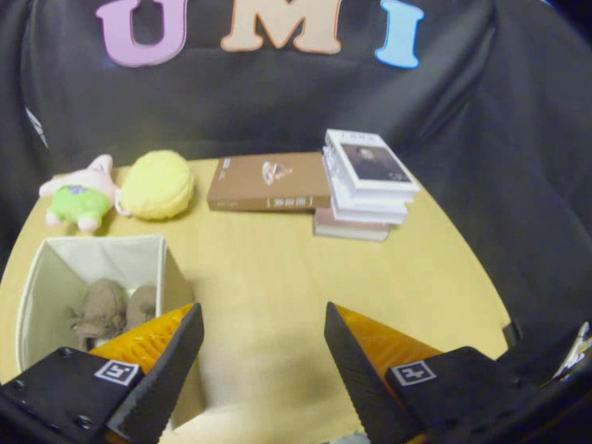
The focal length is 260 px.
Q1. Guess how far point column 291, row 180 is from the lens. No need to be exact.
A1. 22 inches

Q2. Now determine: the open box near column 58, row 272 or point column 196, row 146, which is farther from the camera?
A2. point column 196, row 146

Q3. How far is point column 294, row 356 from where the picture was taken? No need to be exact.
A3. 13 inches

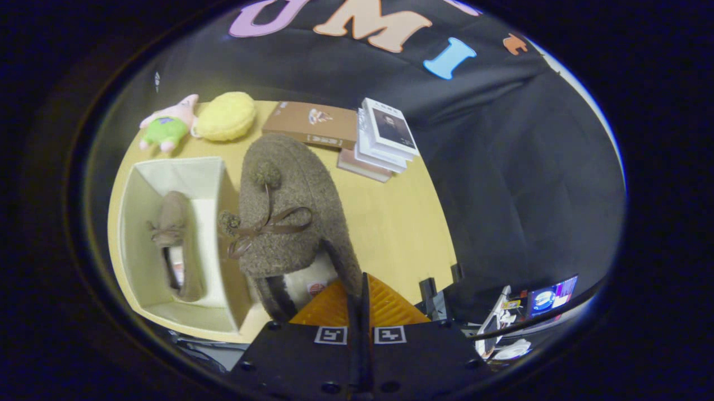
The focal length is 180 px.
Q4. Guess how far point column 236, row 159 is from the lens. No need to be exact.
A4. 15 inches

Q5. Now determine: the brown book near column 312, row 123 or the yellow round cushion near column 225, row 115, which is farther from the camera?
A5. the brown book

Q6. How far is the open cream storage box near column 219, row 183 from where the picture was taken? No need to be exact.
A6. 8 inches

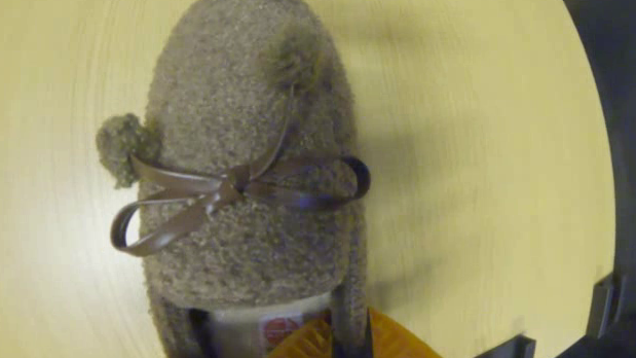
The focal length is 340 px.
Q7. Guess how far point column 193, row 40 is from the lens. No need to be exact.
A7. 4 inches

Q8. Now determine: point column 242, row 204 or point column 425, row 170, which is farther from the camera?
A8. point column 425, row 170

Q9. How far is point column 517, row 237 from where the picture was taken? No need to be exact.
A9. 8 inches

